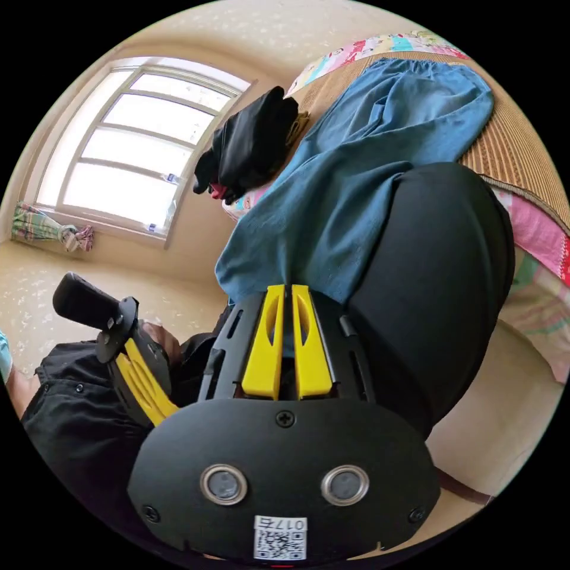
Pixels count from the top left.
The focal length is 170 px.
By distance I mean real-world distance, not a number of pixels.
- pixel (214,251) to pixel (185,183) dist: 73.9 centimeters.
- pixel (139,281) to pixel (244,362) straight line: 159.0 centimeters.
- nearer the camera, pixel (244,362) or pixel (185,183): Pixel (244,362).
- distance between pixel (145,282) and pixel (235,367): 156.0 centimeters.
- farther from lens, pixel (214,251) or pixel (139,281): Pixel (214,251).
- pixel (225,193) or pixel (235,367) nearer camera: Pixel (235,367).
